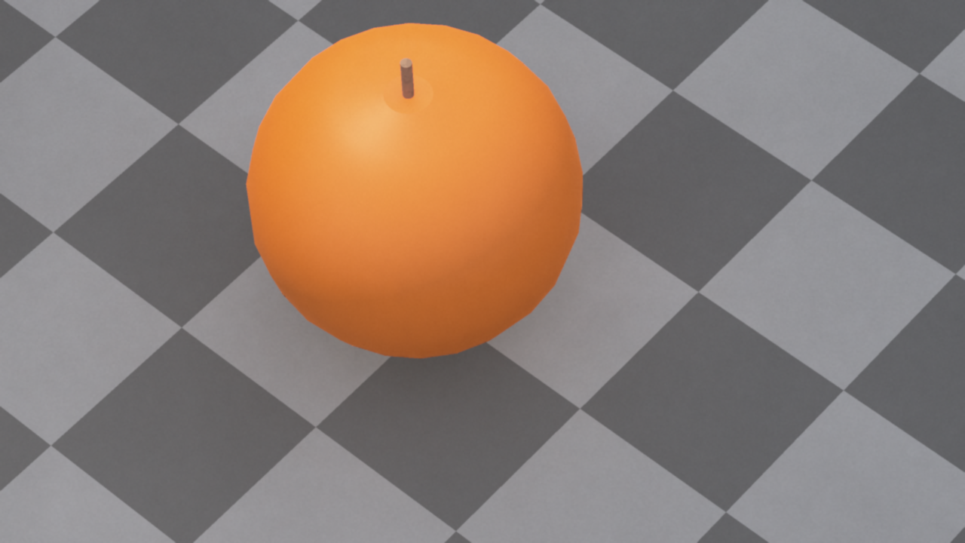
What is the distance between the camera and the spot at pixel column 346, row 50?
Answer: 70.9 centimeters.
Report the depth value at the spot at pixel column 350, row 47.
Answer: 71.0 centimeters.
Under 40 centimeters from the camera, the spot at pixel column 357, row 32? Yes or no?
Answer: No.
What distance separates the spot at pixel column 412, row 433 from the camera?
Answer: 72.6 centimeters.
